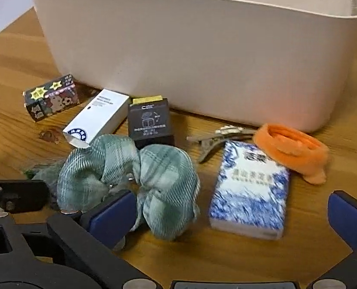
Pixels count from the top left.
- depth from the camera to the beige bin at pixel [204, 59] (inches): 8.5
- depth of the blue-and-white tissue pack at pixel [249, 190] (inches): 8.0
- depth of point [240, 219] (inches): 7.5
